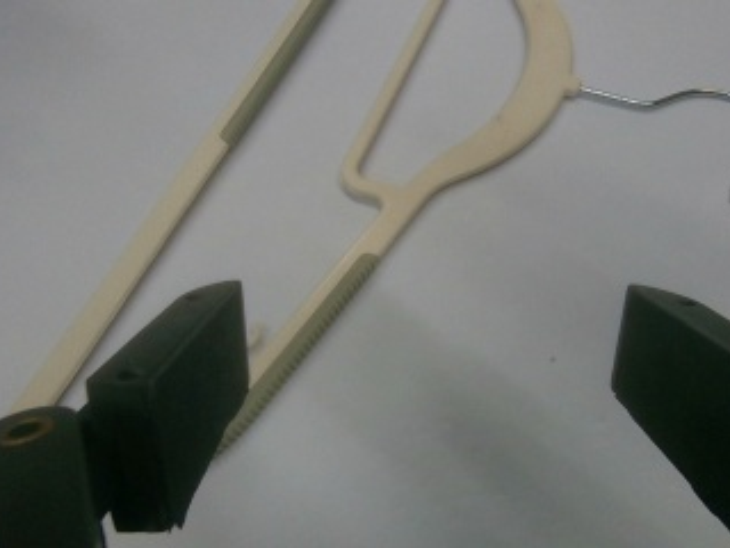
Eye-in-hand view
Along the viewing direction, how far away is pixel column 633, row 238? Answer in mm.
170
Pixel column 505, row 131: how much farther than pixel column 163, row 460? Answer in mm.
128
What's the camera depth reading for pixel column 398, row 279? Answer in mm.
172
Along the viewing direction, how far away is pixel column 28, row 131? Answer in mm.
218
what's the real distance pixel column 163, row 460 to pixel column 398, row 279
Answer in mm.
115
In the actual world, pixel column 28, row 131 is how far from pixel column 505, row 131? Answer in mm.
202
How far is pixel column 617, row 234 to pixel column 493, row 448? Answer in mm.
87
